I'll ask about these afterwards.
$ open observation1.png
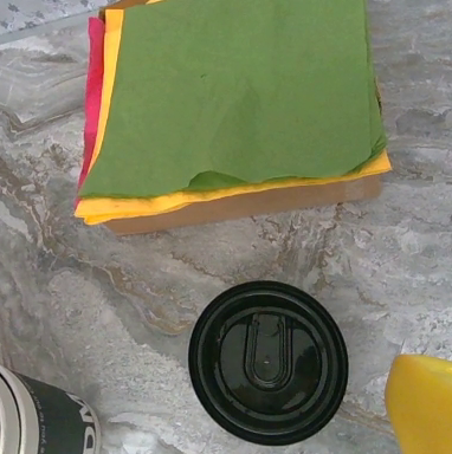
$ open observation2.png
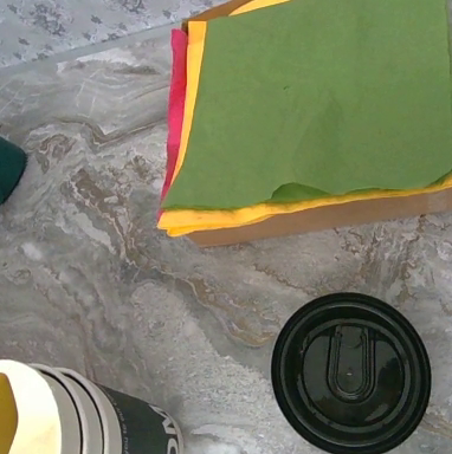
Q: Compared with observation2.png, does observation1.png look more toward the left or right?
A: right
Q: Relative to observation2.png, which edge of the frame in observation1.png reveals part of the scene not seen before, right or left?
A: right
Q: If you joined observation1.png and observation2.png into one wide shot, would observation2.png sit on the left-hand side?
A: yes
